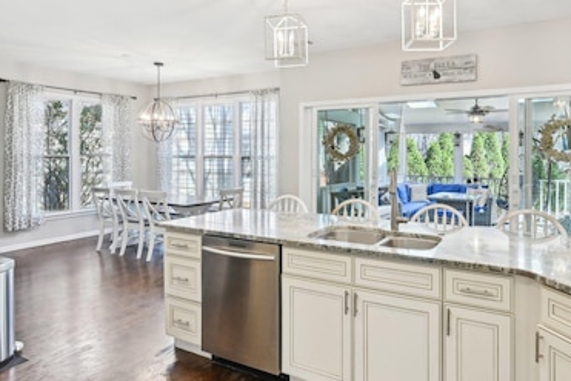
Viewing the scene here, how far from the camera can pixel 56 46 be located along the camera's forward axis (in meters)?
5.05

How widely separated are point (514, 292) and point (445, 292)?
30 cm

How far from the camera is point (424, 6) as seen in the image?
6.83 ft

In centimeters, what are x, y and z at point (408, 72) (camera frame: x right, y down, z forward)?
(138, -132, 445)

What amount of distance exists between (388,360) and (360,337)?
0.17 meters

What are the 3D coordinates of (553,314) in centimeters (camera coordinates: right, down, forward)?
(107, 49, 162)

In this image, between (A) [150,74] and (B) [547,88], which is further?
(A) [150,74]

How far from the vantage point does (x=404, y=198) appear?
7.60 metres

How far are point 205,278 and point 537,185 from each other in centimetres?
325

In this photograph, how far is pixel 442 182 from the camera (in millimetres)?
9128

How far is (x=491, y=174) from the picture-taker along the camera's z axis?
26.3 ft

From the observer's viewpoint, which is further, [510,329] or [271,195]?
[271,195]

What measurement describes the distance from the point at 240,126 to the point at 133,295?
138 inches

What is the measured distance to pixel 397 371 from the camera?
210 centimetres

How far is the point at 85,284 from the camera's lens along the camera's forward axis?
4.69 metres

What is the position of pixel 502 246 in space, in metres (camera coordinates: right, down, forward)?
(1.15, 0.29, 2.14)

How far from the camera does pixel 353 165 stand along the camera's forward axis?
5197 mm

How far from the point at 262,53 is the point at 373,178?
2.10 m

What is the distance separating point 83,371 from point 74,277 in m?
2.34

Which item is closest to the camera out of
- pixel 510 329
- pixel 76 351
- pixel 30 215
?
pixel 510 329

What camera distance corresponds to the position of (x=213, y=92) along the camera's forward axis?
23.5 ft

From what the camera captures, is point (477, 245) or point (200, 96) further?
point (200, 96)

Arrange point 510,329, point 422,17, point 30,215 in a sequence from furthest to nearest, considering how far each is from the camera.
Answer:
point 30,215 → point 422,17 → point 510,329
